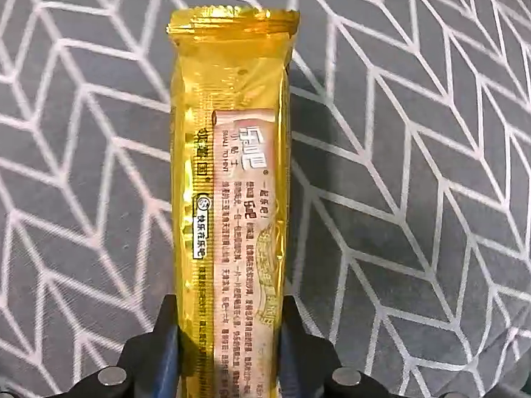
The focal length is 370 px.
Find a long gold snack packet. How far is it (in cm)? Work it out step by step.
Position in the image: (229, 86)
Edge pixels: (175, 274), (283, 280)
Apparent span = sqrt((283 - 175)^2 + (280 - 274)^2) = 108 px
True span: about 2.7 cm
Depth = focal length * true span / apparent span = 370 * 2.7 / 108 = 9.3 cm
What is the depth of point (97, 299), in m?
0.14
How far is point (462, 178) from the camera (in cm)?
14.2
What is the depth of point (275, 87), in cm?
9.2
